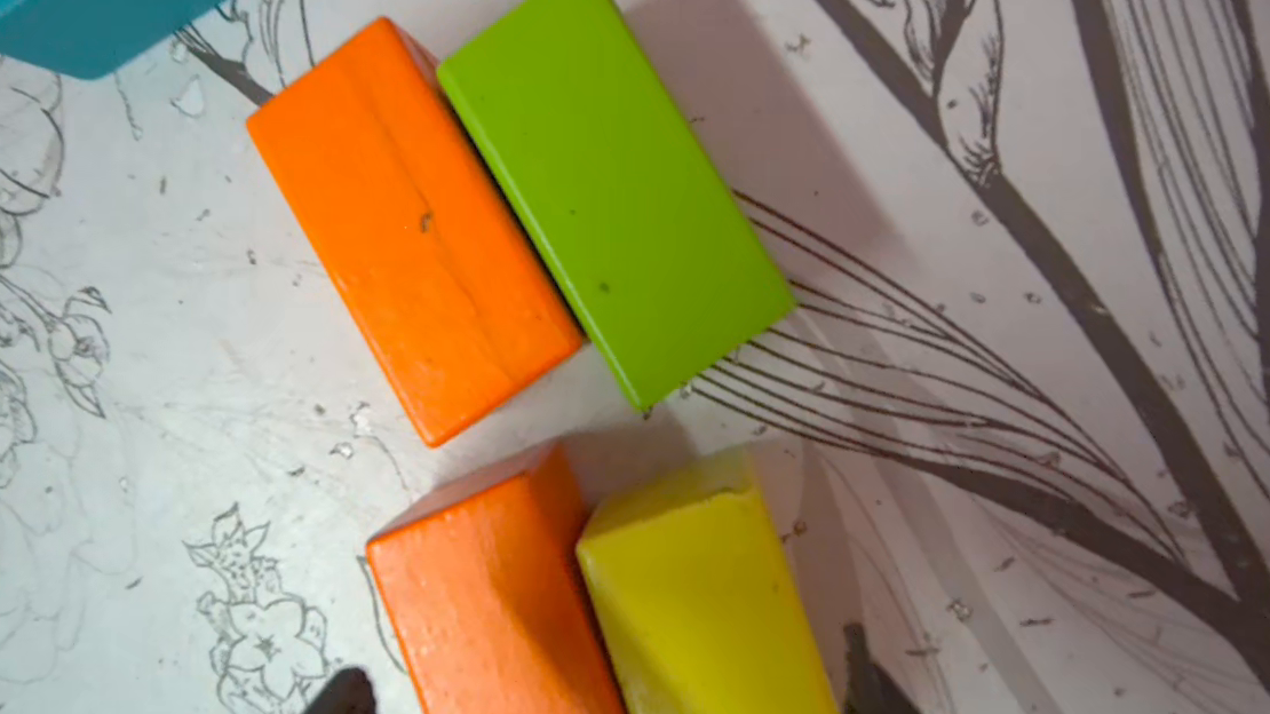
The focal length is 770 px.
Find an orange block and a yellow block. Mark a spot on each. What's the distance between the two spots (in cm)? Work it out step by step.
Orange block: pixel (467, 324), depth ≈ 12.4 cm
Yellow block: pixel (680, 553), depth ≈ 12.1 cm
Gap across the image ≈ 4.7 cm
Depth gap = 12.4 − 12.1 = 0.3 cm
Distance = √(gap across the image² + depth gap²) = √(4.7² + 0.3²) = 4.7 cm
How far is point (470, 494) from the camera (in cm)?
12.7
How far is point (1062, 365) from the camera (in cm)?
13.8
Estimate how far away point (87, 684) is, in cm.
16.2
